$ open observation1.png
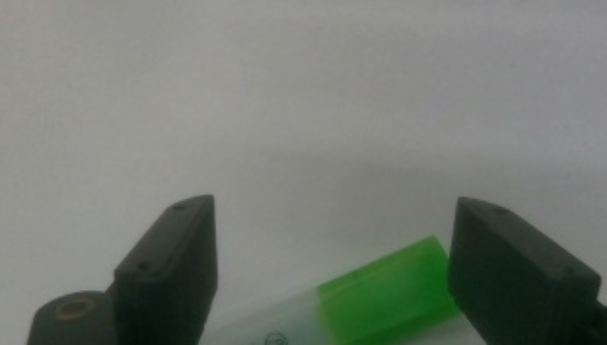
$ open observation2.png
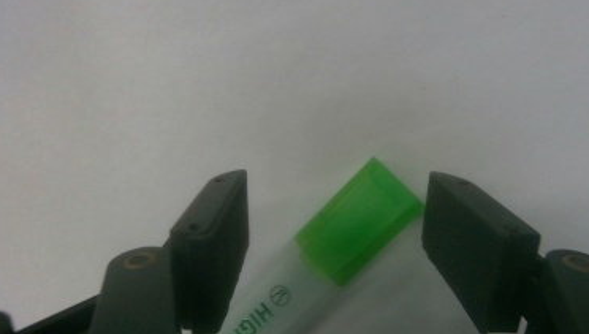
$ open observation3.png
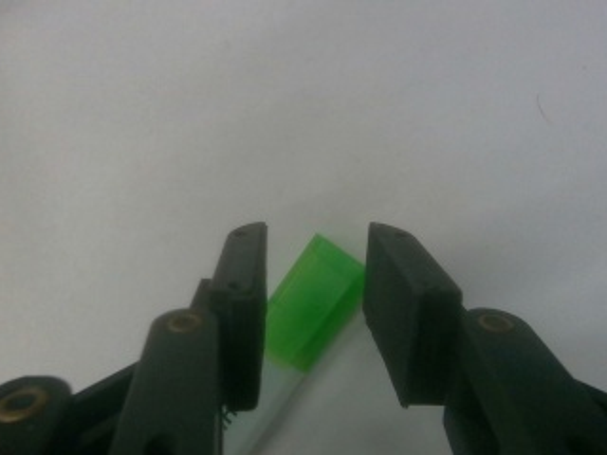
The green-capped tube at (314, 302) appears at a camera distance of 143 millimeters.
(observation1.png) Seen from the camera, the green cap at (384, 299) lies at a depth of 133 millimeters.
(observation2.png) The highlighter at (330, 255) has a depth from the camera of 128 millimeters.
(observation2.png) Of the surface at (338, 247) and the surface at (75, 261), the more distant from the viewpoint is the surface at (75, 261).
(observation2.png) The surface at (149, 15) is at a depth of 158 millimeters.
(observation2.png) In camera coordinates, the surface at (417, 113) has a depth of 130 millimeters.
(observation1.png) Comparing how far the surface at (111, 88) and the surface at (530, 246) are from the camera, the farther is the surface at (111, 88).
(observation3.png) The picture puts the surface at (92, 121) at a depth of 178 millimeters.
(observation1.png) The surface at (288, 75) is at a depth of 169 millimeters.
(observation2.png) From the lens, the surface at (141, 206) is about 159 millimeters away.
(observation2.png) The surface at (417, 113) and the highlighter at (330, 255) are 63 millimeters apart.
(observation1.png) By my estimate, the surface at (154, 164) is 170 millimeters from the camera.
